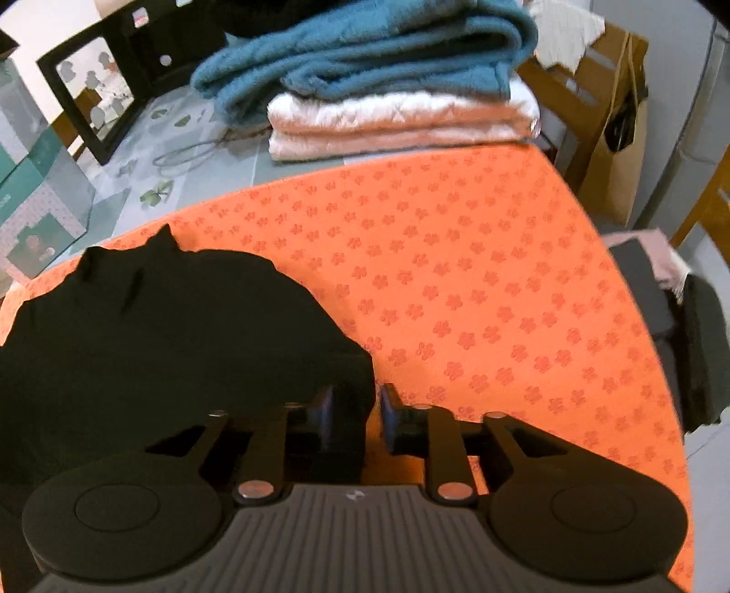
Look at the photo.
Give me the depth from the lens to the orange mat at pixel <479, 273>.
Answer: Estimated at 234 mm.
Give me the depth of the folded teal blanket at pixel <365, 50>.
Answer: Estimated at 227 mm.
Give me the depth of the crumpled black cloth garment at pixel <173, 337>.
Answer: Estimated at 232 mm.
